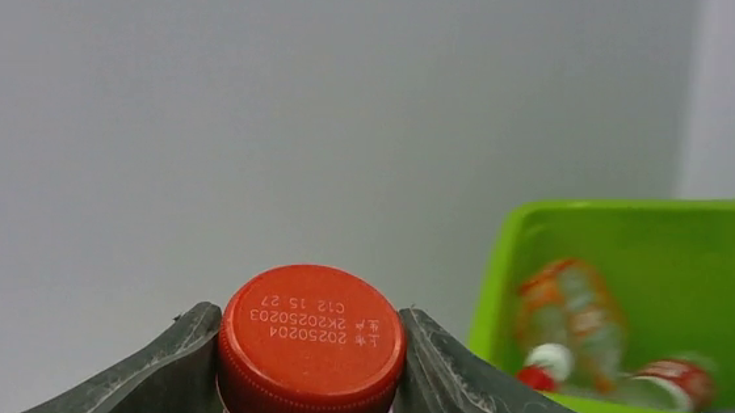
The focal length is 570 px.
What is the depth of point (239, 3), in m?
0.583
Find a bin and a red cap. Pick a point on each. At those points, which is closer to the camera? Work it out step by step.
Bin: at (730, 273), depth ≈ 54.3 cm
Red cap: at (313, 332), depth ≈ 11.6 cm
Compare the depths: 11.6 < 54.3
Closer: red cap
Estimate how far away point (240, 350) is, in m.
0.111
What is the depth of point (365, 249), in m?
0.743
